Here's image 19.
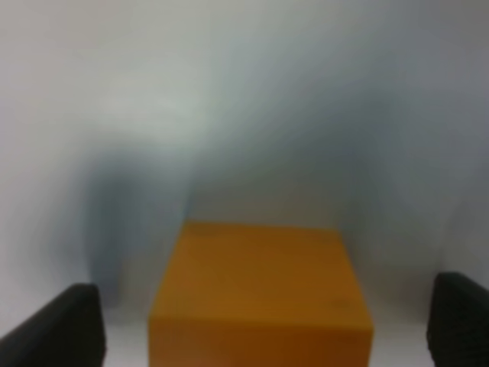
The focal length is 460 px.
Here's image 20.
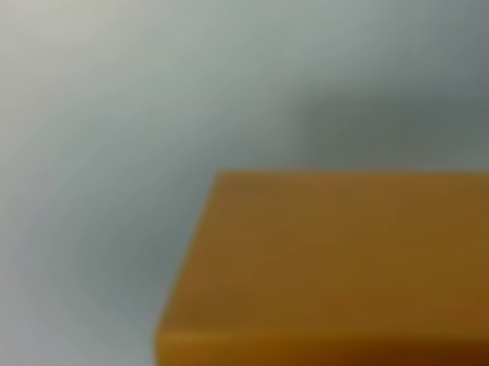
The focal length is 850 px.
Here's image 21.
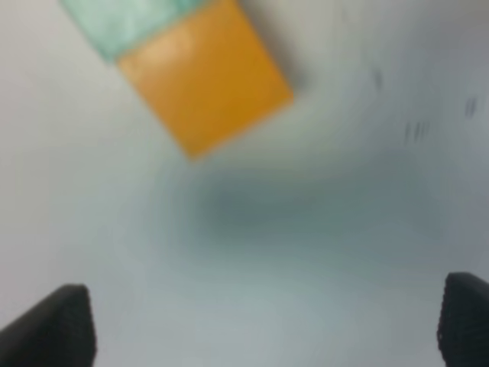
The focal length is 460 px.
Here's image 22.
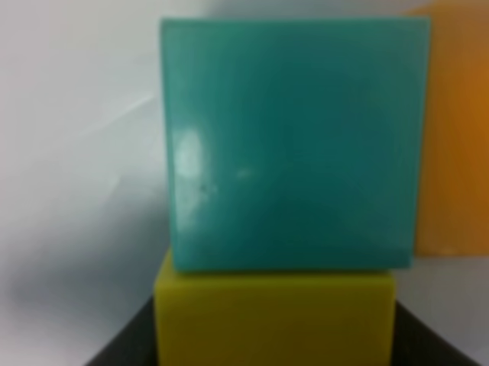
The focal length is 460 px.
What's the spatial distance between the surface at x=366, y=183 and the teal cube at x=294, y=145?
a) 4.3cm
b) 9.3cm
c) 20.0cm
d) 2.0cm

d)

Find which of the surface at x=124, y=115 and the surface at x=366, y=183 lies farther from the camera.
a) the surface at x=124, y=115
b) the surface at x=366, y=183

a)

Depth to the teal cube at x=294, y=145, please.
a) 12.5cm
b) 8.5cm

b)

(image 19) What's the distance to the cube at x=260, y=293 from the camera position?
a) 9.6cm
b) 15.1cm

a)

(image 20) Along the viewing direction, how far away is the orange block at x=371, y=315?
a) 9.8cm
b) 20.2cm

a)

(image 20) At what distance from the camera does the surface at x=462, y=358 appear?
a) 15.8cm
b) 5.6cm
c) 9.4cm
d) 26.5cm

c)

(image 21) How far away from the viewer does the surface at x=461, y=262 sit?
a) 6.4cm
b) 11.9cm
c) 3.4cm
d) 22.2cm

d)

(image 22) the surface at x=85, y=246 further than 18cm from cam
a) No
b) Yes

a)

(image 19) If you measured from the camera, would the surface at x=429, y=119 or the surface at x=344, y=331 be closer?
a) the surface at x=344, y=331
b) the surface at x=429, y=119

a)

